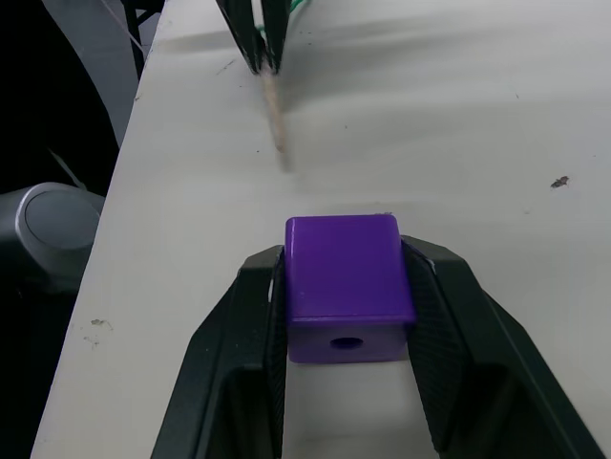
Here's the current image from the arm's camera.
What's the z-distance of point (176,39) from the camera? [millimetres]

191 mm.

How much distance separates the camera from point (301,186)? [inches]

5.1 in.

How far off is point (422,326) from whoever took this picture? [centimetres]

7.5 cm.

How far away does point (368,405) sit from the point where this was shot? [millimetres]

90 mm.

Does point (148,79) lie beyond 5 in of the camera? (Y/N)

Y.

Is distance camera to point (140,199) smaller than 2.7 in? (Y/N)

N.

